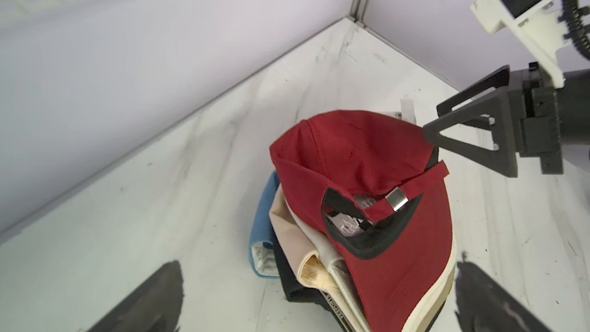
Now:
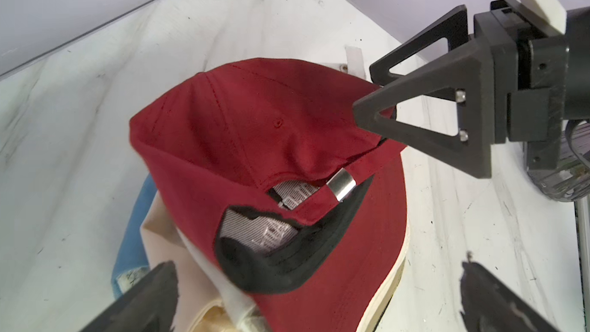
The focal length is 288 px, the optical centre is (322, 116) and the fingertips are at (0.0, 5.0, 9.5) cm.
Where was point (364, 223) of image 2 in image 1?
[415, 232]
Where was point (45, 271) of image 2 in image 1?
[205, 244]
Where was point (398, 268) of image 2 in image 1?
[447, 276]
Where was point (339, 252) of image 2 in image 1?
[395, 248]
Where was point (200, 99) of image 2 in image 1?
[303, 135]
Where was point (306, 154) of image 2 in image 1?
[371, 176]
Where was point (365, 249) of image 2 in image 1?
[416, 251]
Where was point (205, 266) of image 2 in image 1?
[308, 232]
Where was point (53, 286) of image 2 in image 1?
[209, 254]
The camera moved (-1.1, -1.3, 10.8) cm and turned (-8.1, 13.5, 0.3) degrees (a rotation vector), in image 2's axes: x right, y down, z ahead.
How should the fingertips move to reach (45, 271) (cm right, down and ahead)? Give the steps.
In image 1: (205, 244)
Lens distortion: small
With the camera's turn undone = (205, 244) rotated by (8.1, -13.5, -0.3) degrees = (126, 212)
Parallax in x = 126 - 45 = 81 px
Pixels from centre = 126 - 322 = -196 px
Depth = (focal length * move right - pixels from centre * move ahead) / parallax = (288 * (-1.1) - (-196) * 10.8) / 81 = (-316.8 - (-2116.8)) / 81 = 1800 / 81 = 22.2 cm
Right of the camera ≈ -21.4 cm
Down from the camera ≈ 11.2 cm
Offset = (right, down, depth) - fingertips = (-21.4, 11.2, 22.2) - (0.0, 5.0, 9.5) = (-21.4, 6.2, 12.7) cm
Between the fingers? no
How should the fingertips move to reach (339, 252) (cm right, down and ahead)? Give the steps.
In image 1: (395, 248)
Lens distortion: small
With the camera's turn undone = (395, 248) rotated by (8.1, -13.5, -0.3) degrees = (324, 198)
Parallax in y = 198 - 252 = -54 px
Pixels from centre = 198 - 116 = 82 px
Depth = (focal length * move down - pixels from centre * move ahead) / parallax = (288 * (-1.3) - 82 * 10.8) / (-54) = (-374.4 - 885.6) / (-54) = -1260 / (-54) = 23.3 cm
Right of the camera ≈ 1.3 cm
Down from the camera ≈ 10.3 cm
Offset = (right, down, depth) - fingertips = (1.3, 10.3, 23.3) - (0.0, 5.0, 9.5) = (1.3, 5.3, 13.8) cm
Between the fingers? no
